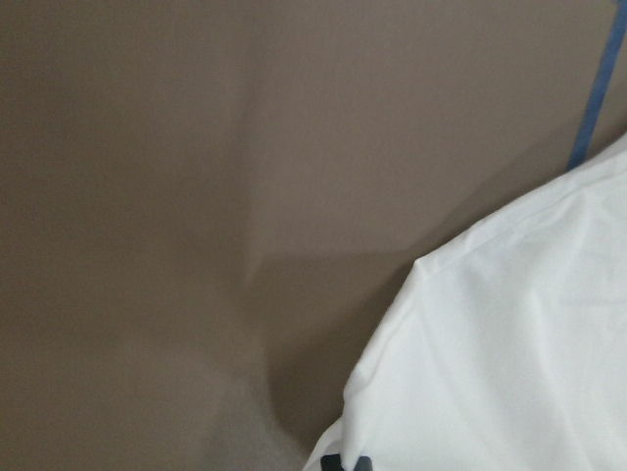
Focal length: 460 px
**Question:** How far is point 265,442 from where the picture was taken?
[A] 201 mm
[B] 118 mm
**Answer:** A

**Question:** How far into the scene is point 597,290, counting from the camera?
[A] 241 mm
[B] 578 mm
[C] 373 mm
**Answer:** A

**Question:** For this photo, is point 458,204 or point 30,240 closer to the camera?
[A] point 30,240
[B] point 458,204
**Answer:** A

